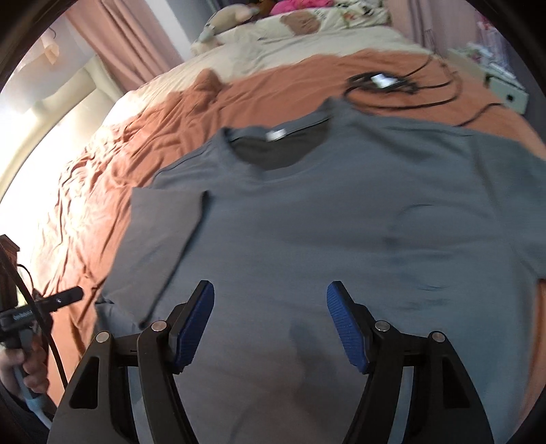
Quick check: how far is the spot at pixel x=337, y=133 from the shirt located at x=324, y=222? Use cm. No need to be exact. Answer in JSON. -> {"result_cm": 11}
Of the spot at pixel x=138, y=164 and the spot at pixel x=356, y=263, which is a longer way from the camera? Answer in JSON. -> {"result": "spot at pixel x=138, y=164"}
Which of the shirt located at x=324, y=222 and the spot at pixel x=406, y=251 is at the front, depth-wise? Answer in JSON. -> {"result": "spot at pixel x=406, y=251"}
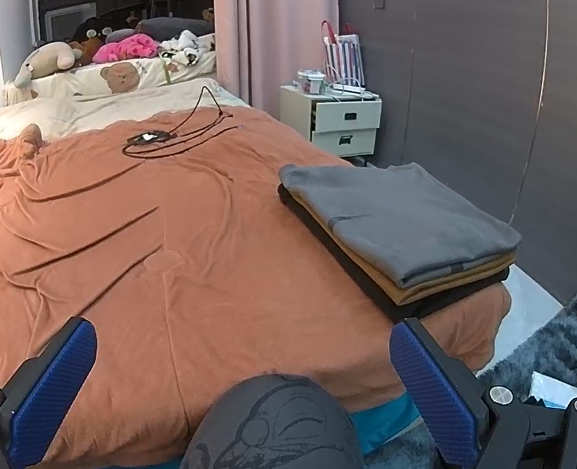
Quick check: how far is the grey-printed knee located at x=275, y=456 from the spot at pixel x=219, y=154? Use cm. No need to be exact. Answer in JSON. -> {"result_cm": 69}
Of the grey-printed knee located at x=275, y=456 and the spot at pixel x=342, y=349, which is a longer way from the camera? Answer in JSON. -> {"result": "spot at pixel x=342, y=349"}
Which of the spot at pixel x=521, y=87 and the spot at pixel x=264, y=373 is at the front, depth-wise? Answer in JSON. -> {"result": "spot at pixel x=264, y=373"}
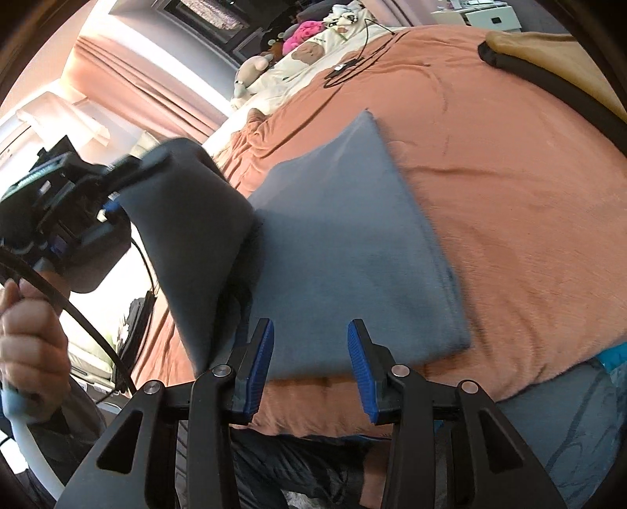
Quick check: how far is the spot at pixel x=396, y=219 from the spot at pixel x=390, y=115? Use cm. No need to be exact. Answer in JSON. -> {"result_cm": 20}
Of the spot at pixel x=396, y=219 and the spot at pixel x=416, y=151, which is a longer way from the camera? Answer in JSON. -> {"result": "spot at pixel x=416, y=151"}
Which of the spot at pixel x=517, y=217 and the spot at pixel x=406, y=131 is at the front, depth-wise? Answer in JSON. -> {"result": "spot at pixel x=517, y=217"}
